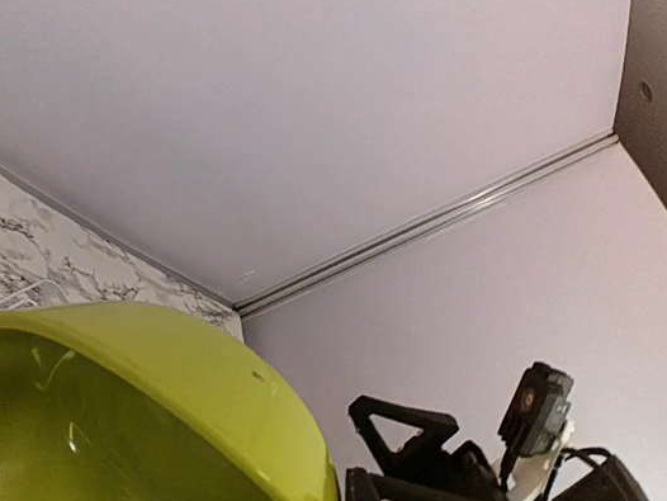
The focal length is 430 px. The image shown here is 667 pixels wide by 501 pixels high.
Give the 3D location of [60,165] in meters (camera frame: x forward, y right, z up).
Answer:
(0.510, -0.383, 0.122)

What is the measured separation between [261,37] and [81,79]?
0.224 metres

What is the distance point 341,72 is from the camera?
54.2cm

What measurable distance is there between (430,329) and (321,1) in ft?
1.990

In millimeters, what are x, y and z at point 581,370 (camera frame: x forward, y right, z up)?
(657, 444, -212)

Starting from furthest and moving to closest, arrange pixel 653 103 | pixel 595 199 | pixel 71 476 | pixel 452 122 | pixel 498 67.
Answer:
pixel 653 103
pixel 595 199
pixel 452 122
pixel 498 67
pixel 71 476

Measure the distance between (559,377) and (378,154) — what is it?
53.6cm

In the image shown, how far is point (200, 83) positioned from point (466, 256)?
59.7cm

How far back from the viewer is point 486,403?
0.703 m

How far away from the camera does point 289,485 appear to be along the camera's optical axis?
60mm

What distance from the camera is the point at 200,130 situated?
551 millimetres

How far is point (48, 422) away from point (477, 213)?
33.98 inches

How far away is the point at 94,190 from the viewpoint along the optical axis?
570 millimetres

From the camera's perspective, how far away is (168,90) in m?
0.485

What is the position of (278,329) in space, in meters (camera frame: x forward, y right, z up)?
(0.941, -0.123, -0.175)

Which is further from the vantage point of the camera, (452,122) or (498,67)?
(452,122)

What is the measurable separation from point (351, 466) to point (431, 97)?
669mm

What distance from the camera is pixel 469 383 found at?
731mm

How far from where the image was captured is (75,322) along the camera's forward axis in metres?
0.063

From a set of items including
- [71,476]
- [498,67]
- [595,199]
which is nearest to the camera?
[71,476]

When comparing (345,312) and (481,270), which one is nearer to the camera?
(481,270)

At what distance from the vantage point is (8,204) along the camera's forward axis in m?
0.449

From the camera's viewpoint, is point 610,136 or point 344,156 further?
point 610,136
